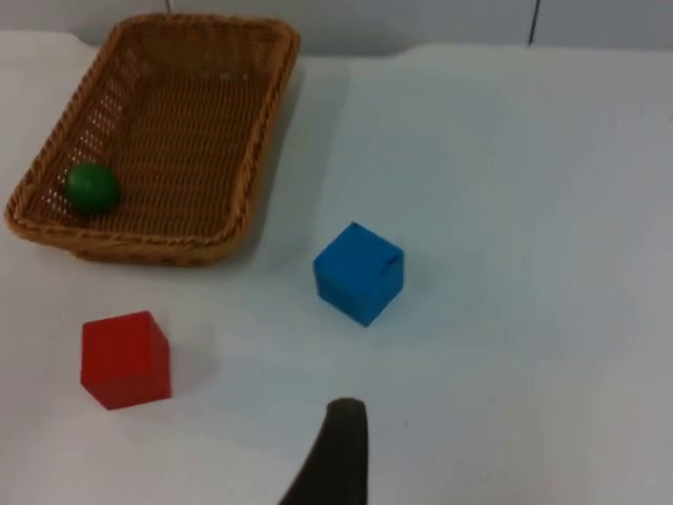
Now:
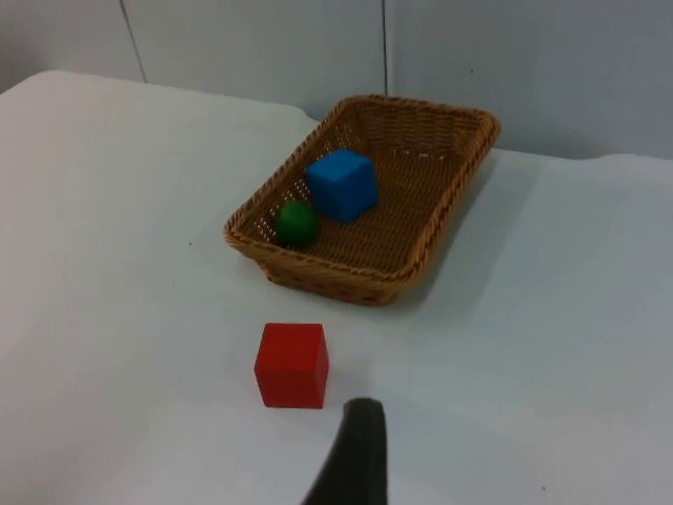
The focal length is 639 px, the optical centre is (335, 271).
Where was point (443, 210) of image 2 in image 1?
[255, 149]
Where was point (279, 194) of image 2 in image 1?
[64, 155]
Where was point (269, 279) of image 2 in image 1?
[76, 257]
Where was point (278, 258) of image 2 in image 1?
[79, 241]
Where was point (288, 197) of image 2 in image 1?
[77, 156]
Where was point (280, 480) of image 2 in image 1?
[138, 488]
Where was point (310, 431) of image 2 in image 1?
[161, 425]
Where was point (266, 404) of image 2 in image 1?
[105, 407]
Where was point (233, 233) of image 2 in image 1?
[17, 220]
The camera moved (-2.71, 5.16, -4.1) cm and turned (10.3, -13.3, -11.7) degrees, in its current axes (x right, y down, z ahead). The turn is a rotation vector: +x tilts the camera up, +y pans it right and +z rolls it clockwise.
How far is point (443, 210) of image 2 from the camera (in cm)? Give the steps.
In image 1: (255, 149)
Lens distortion: small
Without the rotation = (255, 149) rotated by (-10.3, 13.3, 11.7) degrees = (418, 267)
Disparity in y = 267 - 210 = 57 px
Pixels from centre = 267 - 271 = -4 px
Depth = (focal length * move down - pixels from centre * move ahead) / disparity = (639 * 5.16 - (-4) * (-4.1)) / 57 = (3297.24 - 16.4) / 57 = 3280.84 / 57 = 57.6 cm
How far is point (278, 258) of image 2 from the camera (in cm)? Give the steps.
In image 1: (79, 241)
Lens distortion: small
Without the rotation = (79, 241) rotated by (-10.3, 13.3, 11.7) degrees = (237, 321)
Disparity in y = 321 - 258 = 63 px
Pixels from centre = 321 - 271 = 50 px
Depth = (focal length * move down - pixels from centre * move ahead) / disparity = (639 * 5.16 - 50 * (-4.1)) / 63 = (3297.24 - (-205)) / 63 = 3502.24 / 63 = 55.6 cm
